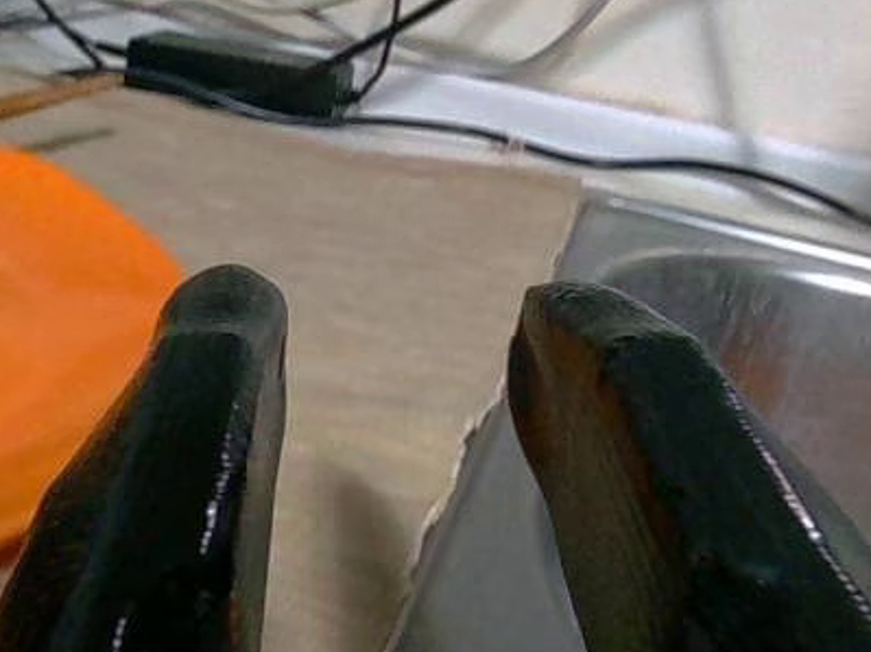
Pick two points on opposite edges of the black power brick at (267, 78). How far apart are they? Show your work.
Actual size ≈ 14.1 cm
Edges: (128, 54), (349, 92)
Size in pixels = √((349 - 128)² + (92 - 54)²) = 224 px
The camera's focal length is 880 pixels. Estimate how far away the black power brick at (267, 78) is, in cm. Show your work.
Depth = focal length · actual size / size in pixels = 880 · 14.1 / 224 = 55.4 cm
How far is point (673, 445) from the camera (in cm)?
6.5
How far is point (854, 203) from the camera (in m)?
0.47
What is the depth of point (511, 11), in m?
0.53
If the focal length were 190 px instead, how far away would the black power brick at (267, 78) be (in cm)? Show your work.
Depth = focal length · actual size / size in pixels = 190 · 14.1 / 224 = 12.0 cm
